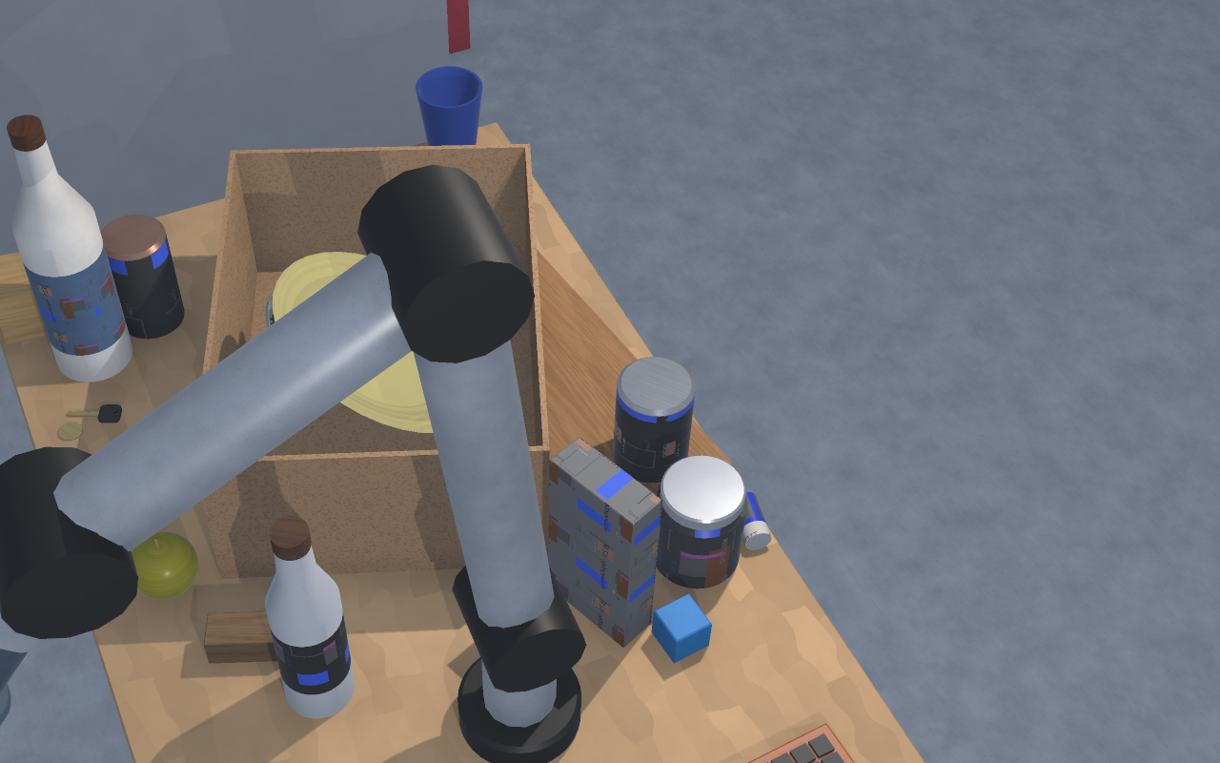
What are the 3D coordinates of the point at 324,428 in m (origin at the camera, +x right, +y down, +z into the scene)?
(-0.283, 0.047, 1.576)

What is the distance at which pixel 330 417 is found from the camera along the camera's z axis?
1586 mm

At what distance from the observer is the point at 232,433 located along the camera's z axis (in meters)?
0.94

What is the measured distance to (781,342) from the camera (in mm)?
2714

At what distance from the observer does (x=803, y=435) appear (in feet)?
8.46

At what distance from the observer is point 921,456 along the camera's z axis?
8.398 ft

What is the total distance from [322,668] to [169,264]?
19.79 inches

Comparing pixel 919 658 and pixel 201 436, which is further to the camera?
pixel 919 658

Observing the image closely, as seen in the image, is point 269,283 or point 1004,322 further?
point 1004,322

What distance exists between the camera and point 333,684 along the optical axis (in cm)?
133.8

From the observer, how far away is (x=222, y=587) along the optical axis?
145.3 cm

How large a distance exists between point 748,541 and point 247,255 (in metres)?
0.60

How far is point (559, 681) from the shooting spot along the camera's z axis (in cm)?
136.1

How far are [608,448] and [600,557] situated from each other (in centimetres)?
23.4

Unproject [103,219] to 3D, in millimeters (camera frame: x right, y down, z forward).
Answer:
(-628, -200, 1972)

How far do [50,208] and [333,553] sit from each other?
1.340ft

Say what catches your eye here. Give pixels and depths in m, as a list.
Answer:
- key [103,414]: 1.579 m
- jar [701,522]: 1.392 m

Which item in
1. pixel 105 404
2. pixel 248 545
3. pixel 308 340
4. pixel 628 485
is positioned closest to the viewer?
pixel 308 340
